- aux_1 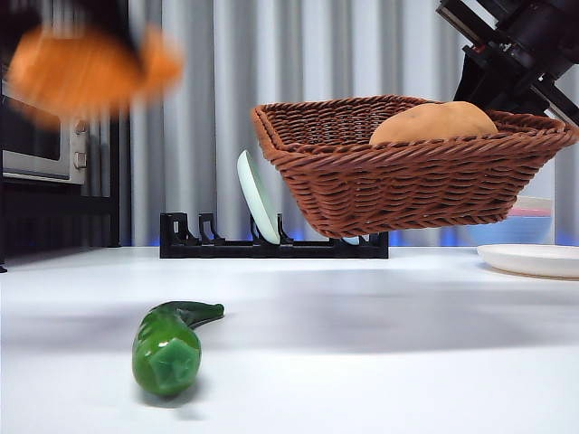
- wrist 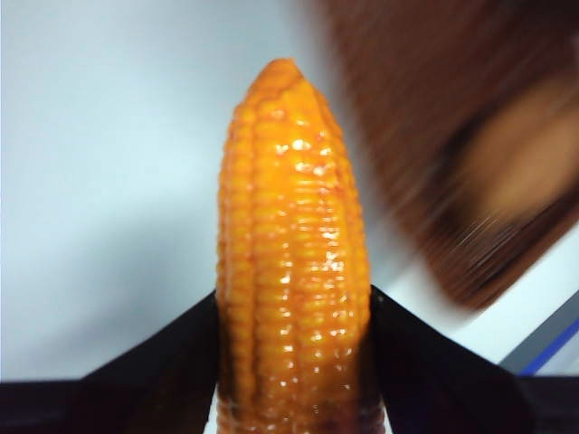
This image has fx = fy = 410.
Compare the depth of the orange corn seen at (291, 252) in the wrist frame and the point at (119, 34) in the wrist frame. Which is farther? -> The point at (119, 34) in the wrist frame.
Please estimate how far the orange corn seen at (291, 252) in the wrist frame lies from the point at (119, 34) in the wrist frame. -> 343 millimetres.
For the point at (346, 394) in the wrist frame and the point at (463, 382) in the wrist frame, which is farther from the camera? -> The point at (346, 394) in the wrist frame.
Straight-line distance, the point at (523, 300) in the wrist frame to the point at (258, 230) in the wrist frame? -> 378 millimetres.
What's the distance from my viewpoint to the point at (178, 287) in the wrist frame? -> 307 millimetres.
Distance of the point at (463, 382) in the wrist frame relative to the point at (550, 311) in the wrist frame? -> 398 millimetres.
